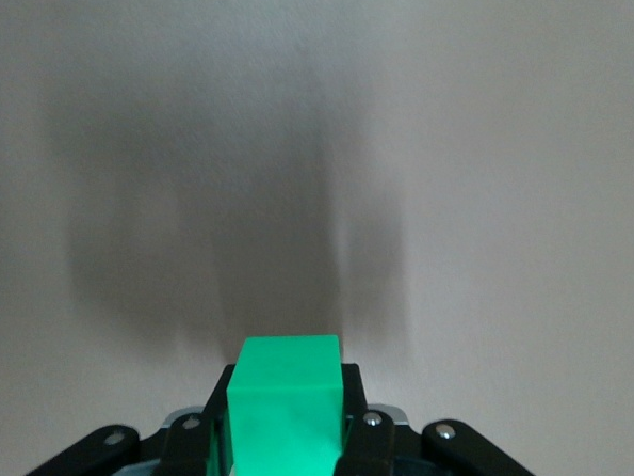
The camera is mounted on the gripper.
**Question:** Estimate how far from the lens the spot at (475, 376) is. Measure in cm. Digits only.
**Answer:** 18.2

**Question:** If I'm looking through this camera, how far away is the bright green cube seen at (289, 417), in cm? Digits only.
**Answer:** 11.6

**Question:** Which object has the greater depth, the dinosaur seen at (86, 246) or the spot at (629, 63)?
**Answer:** can't see any dinosaur

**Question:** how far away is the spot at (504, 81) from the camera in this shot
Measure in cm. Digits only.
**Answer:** 17.8

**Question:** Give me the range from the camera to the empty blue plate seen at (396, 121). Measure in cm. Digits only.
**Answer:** not in frame

